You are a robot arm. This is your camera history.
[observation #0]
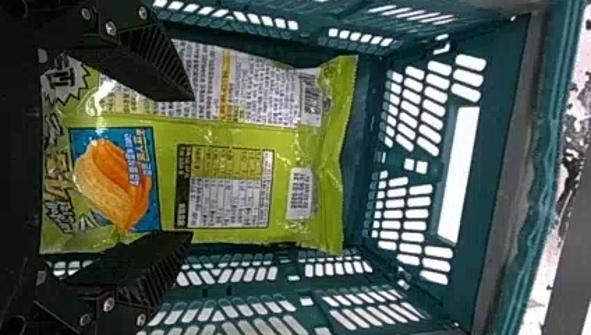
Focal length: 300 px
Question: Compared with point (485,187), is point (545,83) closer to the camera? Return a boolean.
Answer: true

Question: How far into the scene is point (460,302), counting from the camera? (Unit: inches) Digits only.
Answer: 7.6

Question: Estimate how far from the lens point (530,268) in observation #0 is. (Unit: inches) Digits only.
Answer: 6.1

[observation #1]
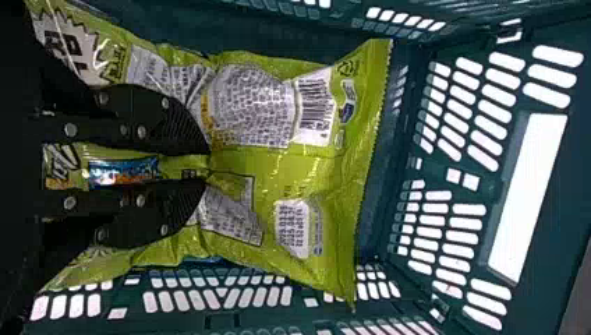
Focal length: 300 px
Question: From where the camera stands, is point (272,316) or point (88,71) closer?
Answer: point (88,71)

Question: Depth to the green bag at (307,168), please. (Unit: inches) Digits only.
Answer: 6.1

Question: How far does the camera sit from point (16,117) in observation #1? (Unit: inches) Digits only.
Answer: 3.0

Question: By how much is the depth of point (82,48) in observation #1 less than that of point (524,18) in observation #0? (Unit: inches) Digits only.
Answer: 1.3

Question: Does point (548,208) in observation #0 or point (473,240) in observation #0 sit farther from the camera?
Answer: point (473,240) in observation #0

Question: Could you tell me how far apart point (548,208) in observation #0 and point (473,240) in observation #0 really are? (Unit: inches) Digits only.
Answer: 1.9

